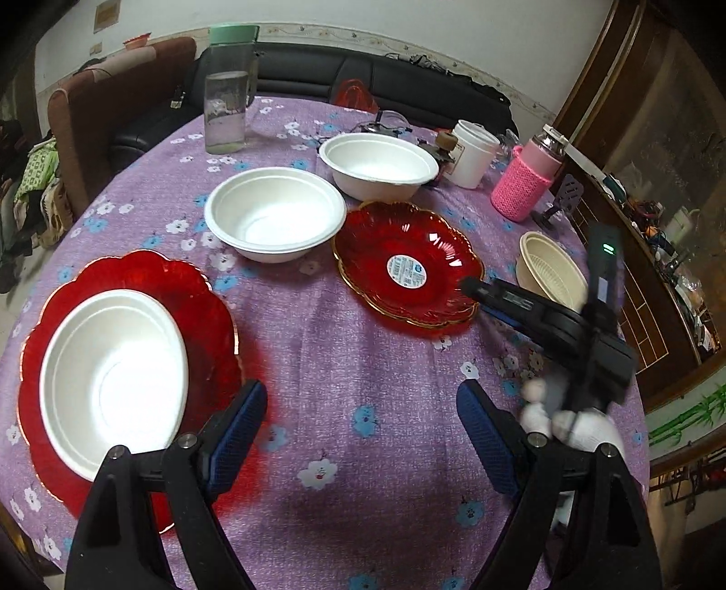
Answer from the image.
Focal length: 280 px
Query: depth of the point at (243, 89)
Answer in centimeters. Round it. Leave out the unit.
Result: 27
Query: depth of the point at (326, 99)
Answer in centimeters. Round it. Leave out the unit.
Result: 110
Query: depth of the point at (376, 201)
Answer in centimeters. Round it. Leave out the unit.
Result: 30
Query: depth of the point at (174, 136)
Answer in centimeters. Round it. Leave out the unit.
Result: 34
